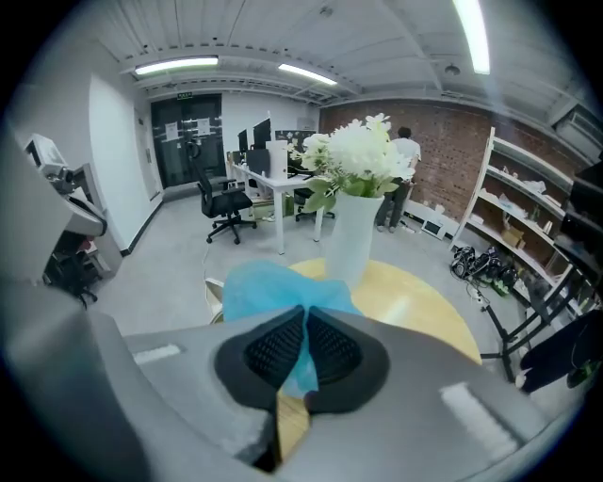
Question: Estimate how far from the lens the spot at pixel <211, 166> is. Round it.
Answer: 3.3m

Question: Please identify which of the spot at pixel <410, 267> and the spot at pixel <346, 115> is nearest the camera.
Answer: the spot at pixel <410, 267>

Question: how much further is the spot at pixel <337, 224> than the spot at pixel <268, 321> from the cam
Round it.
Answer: 0.2m

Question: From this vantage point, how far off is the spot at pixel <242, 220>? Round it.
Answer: 1.8m

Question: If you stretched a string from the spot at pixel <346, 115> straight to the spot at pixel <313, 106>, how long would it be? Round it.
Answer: 1.3m

